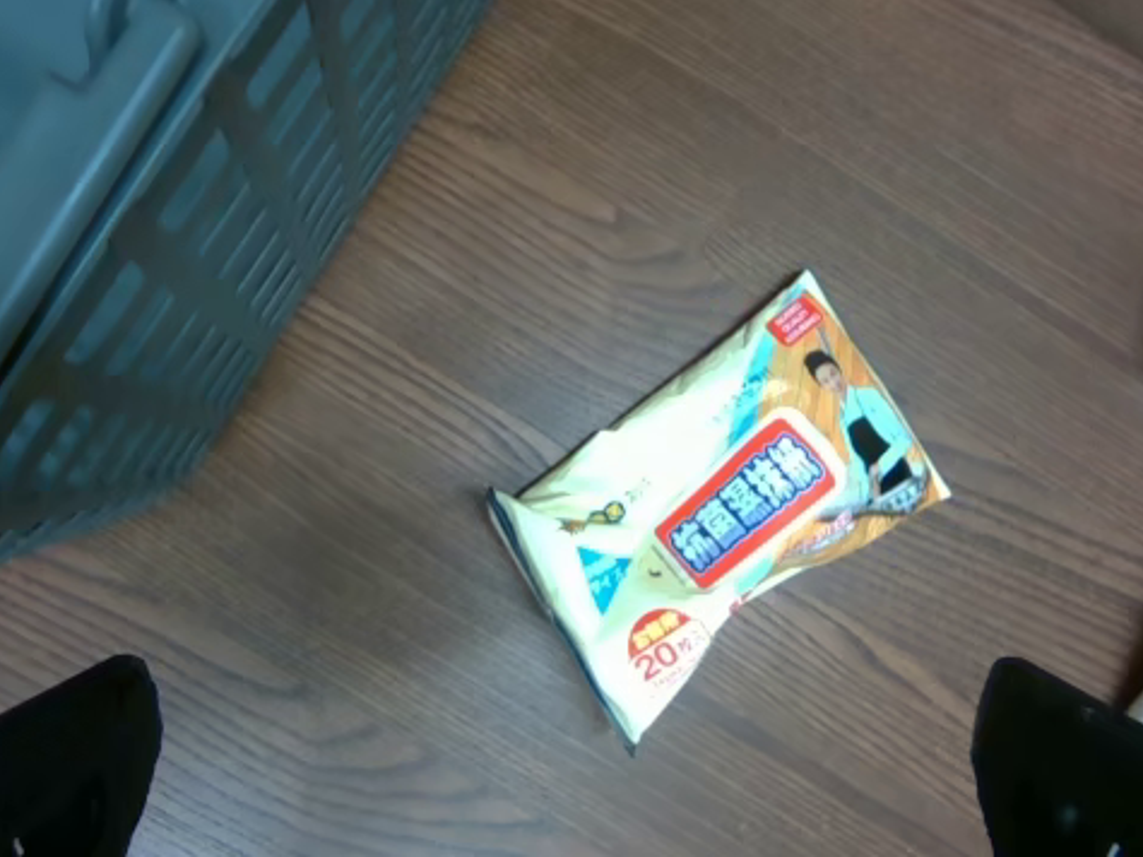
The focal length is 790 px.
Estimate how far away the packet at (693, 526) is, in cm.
38.9
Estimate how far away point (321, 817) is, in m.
0.368
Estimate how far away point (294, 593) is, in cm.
37.5
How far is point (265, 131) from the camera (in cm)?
19.9
